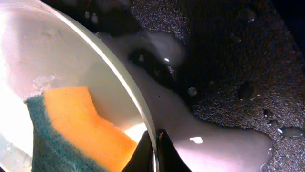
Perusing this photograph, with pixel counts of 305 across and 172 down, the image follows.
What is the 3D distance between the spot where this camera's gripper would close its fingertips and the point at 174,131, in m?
0.016

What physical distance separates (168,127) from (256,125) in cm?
4.7

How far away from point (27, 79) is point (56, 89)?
0.114 ft

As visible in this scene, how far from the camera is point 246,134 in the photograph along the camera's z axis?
82 millimetres

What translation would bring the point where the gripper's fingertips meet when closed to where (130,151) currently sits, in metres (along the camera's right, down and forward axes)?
(-0.015, 0.013, 0.017)

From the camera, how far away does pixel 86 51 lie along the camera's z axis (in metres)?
0.100

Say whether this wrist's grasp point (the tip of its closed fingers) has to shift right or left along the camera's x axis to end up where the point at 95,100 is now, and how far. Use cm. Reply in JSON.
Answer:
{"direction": "left", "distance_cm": 4.1}

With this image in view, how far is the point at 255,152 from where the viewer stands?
84 millimetres

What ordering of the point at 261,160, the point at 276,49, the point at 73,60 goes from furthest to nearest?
1. the point at 73,60
2. the point at 261,160
3. the point at 276,49

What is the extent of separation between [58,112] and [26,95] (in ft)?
0.150

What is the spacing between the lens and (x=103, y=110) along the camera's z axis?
0.381 feet

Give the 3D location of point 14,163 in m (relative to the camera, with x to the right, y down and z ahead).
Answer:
(-0.150, 0.085, 0.168)

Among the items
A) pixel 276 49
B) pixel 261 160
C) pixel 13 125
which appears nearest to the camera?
pixel 276 49

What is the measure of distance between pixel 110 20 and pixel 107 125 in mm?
75

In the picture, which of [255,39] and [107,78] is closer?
[255,39]

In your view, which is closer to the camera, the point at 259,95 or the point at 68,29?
the point at 259,95

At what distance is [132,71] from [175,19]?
38 mm

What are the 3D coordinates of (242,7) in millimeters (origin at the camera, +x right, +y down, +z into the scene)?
(37, -32, 62)

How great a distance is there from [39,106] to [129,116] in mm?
83

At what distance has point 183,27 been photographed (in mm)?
72

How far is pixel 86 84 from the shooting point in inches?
4.48

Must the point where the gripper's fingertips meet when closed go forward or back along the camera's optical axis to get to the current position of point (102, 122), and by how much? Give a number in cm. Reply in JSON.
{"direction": "forward", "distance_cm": 2.3}

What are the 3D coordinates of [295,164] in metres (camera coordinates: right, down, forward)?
(0.075, 0.041, 0.079)

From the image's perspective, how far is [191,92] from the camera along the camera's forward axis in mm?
83

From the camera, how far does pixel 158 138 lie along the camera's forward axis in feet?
0.283

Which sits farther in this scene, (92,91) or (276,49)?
(92,91)

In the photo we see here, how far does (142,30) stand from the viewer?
3.13 inches
